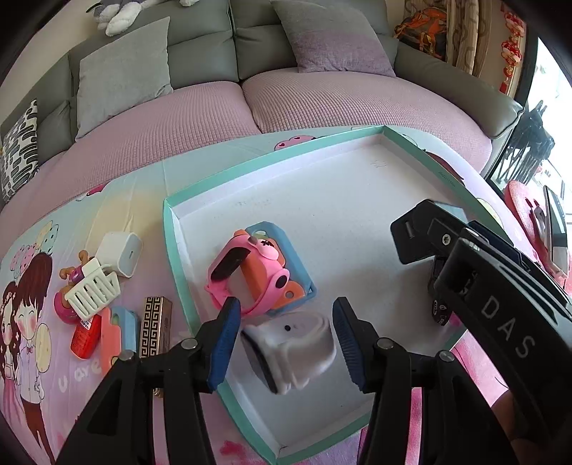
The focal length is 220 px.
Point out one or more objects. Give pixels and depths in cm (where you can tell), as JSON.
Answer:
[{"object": "white charger", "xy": [120, 252], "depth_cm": 16.1}, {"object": "white toy basket", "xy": [93, 290]}, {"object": "pink toy", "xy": [247, 275], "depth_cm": 14.5}, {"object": "red bottle", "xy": [84, 336]}, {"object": "patterned gold box", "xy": [156, 326], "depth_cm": 13.8}]

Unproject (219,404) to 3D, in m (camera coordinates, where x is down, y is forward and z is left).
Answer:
(0.110, 0.119, 0.046)

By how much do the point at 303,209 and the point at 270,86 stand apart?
0.492m

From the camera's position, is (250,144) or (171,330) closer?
(171,330)

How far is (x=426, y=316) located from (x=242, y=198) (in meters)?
0.200

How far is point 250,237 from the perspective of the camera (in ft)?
0.428

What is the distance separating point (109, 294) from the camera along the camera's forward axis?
0.445ft

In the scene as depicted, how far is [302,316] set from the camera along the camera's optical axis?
12.6cm

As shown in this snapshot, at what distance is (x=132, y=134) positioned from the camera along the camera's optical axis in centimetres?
35.2

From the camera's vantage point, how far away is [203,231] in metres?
0.195

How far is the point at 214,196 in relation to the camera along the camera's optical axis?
0.209 m

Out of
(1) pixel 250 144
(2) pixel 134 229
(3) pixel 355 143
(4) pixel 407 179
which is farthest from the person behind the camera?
(1) pixel 250 144

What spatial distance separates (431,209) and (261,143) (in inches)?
9.47

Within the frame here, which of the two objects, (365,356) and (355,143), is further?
(355,143)

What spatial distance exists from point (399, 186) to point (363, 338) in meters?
0.200

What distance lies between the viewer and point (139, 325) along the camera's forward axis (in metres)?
0.147

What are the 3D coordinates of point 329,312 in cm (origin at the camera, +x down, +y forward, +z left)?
(4.8, 15.2, -3.2)

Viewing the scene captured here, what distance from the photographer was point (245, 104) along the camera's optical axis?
1.503 ft
